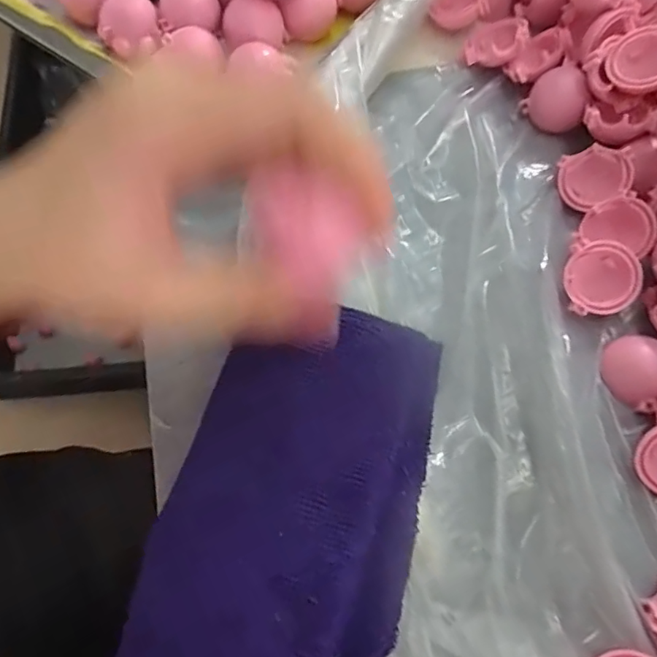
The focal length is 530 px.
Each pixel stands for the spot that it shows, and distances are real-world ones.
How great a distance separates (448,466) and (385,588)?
1.92 inches

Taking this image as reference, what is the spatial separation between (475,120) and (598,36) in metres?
0.062

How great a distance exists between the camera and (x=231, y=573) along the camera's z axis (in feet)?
0.595

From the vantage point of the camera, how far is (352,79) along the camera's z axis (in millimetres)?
240

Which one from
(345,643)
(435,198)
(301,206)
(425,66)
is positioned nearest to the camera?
(301,206)

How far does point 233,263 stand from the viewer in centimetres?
15.0

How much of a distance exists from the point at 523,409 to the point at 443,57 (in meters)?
0.193

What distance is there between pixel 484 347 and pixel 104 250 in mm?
149

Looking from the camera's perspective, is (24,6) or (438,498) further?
(24,6)

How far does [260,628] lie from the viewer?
0.175 m

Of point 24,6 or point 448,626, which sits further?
point 24,6

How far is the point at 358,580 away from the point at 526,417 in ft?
0.298

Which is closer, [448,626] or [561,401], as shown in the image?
[448,626]

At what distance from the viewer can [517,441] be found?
0.688ft

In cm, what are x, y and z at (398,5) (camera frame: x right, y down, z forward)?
(3.3, -15.0, 24.8)

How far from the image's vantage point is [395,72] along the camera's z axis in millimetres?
278

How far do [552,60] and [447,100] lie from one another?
52mm

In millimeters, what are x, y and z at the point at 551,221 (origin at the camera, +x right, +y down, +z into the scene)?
(101, -48, 241)

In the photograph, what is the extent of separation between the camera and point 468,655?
0.180 m

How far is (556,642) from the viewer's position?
182 mm

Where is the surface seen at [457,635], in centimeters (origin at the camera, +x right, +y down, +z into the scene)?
(4.4, 10.5, 18.2)

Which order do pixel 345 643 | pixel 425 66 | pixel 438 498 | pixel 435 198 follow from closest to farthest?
pixel 345 643
pixel 438 498
pixel 435 198
pixel 425 66

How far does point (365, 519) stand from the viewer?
182 millimetres
